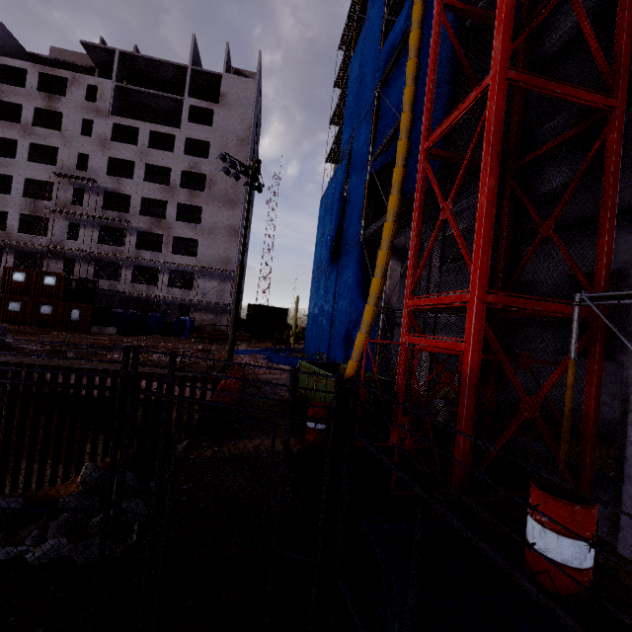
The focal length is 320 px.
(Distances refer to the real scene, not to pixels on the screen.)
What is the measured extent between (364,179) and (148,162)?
3184 cm

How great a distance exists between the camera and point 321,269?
27.4 m

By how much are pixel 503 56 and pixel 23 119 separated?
49.3 m

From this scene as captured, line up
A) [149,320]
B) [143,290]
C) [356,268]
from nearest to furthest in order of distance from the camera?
[356,268] → [149,320] → [143,290]

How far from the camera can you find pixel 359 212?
1733cm

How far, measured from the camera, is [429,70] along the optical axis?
826 centimetres

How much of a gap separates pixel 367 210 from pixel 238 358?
46.9 feet

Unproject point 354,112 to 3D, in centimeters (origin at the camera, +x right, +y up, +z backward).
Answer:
(261, 1401, -2170)

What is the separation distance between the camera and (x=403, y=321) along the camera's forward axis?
26.5 ft

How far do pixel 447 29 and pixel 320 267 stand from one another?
795 inches

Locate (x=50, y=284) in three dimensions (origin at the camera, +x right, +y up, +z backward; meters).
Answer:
(-23.69, 2.78, -28.23)

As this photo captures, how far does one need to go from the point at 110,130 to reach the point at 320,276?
3143cm

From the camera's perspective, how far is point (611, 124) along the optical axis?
6008 mm

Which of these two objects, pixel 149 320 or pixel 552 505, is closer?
pixel 552 505

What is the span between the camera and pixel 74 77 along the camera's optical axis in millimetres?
35844

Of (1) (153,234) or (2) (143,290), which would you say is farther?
(1) (153,234)

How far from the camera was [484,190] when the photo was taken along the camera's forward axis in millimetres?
5539

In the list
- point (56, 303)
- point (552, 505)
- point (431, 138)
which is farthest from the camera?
point (56, 303)

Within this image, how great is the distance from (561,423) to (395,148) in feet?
43.6

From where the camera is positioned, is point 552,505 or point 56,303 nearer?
point 552,505

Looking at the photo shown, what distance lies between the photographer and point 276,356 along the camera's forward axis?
2566cm

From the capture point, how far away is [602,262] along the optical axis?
595 cm

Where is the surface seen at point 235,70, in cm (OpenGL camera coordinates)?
(-1091, 3327, -4284)
